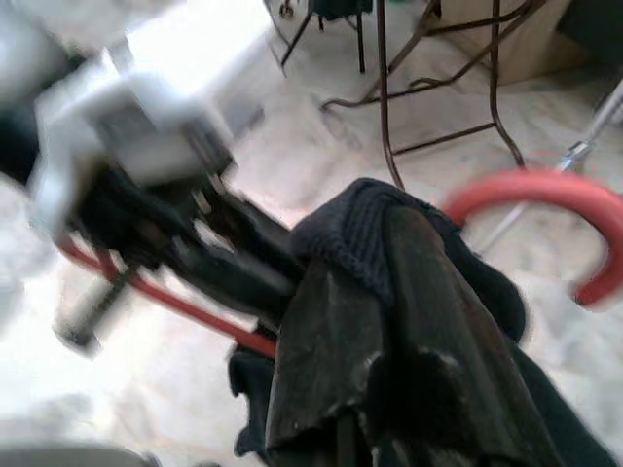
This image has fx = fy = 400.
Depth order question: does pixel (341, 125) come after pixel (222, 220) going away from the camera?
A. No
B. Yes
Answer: B
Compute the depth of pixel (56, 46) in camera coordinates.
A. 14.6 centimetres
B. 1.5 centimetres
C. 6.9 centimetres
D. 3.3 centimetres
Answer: A
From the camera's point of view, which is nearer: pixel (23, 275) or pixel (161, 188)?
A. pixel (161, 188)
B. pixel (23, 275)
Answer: A
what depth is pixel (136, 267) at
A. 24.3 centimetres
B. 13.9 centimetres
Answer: B
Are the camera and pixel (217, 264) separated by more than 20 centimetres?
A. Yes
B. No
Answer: B
